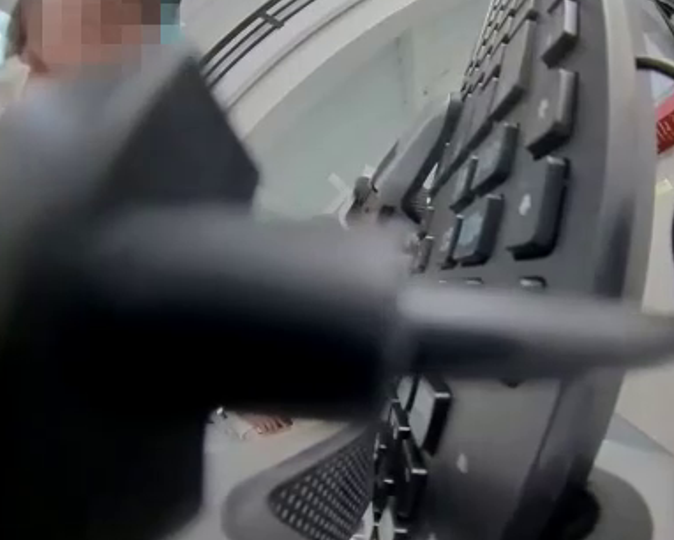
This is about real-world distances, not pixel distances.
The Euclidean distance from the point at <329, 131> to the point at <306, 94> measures 95 cm.
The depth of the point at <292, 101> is 185 cm.
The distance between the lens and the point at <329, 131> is 279 cm.
